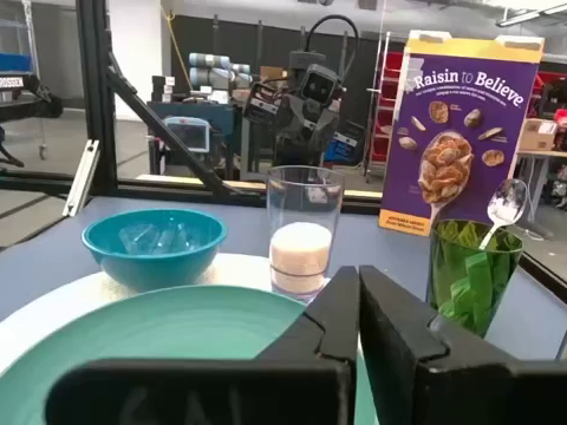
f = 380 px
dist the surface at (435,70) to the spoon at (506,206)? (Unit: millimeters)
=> 239 millimeters
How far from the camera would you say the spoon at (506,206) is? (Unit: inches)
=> 14.7 inches
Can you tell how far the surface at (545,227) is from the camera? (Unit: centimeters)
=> 320.6 centimeters
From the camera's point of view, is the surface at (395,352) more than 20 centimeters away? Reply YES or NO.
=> NO
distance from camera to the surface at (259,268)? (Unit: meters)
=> 0.503 meters
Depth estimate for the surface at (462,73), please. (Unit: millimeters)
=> 505 millimeters
